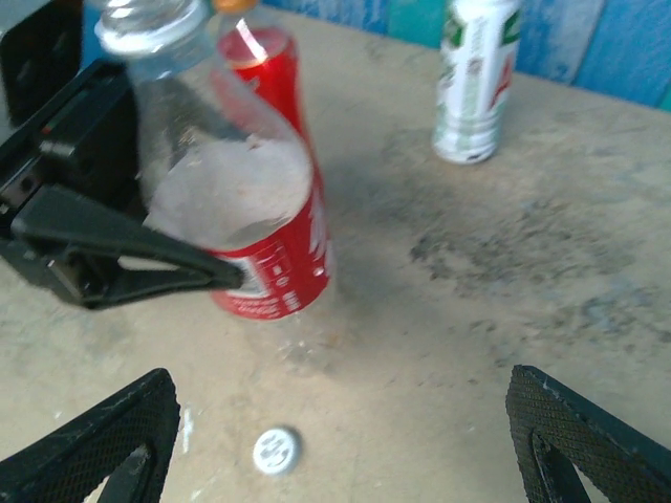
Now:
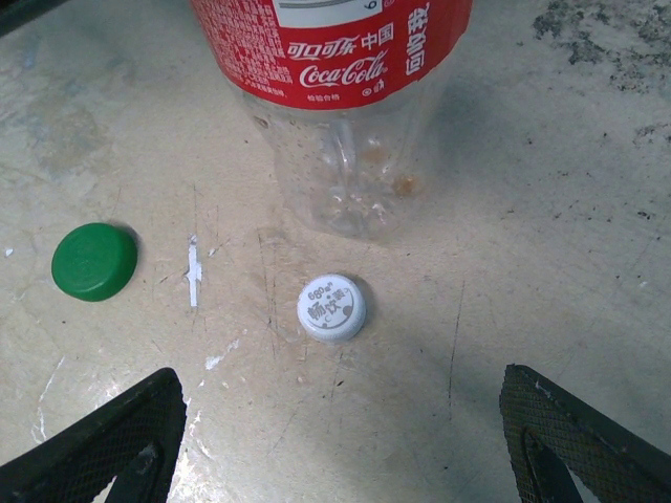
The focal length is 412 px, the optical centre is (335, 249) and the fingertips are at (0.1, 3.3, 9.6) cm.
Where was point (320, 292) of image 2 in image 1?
[268, 441]
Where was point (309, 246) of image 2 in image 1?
[265, 407]
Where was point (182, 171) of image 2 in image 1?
[183, 353]
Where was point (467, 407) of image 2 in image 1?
out of view
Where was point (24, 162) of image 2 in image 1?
[74, 348]
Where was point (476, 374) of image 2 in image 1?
[368, 495]
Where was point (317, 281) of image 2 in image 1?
[267, 433]
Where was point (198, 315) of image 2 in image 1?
[188, 459]
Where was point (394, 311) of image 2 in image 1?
[317, 453]
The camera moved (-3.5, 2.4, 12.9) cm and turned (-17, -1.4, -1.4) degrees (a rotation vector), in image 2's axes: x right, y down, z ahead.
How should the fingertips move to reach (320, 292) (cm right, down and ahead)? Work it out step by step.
Same point in image 1: (268, 441)
Lens distortion: small
Without the rotation = (268, 441) rotated by (17, 1.4, 1.4) degrees = (281, 305)
Parallax in x = 281 - 320 = -39 px
Pixels from centre = 281 - 335 = -54 px
Depth = (focal length * move right - pixels from centre * move ahead) / parallax = (412 * (-3.5) - (-54) * 12.9) / (-39) = (-1442 - (-696.6)) / (-39) = -745.4 / (-39) = 19.1 cm
Right of the camera = (x - centre x) * depth / focal length = (320 - 335) * 19.1 / 412 = -0.7 cm
Down from the camera = (y - centre y) * depth / focal length = (292 - 249) * 19.1 / 412 = 2.0 cm
Offset = (right, down, depth) - fingertips = (-0.7, 2.0, 19.1) - (0.1, 3.3, 9.6) = (-0.8, -1.3, 9.5) cm
If I closed now, would that point be between the fingertips? no
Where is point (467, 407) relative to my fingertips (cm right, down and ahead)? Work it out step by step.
Same point in image 1: out of view, so can't triangulate
Estimated depth ≈ 17.0 cm
Right of the camera = (x - centre x) * depth / focal length = (467 - 335) * 17.0 / 412 = 5.4 cm
Down from the camera = (y - centre y) * depth / focal length = (407 - 249) * 17.0 / 412 = 6.5 cm
Offset = (right, down, depth) - fingertips = (5.4, 6.5, 17.0) - (0.1, 3.3, 9.6) = (5.3, 3.2, 7.4) cm
If I closed now, would that point be between the fingertips? no
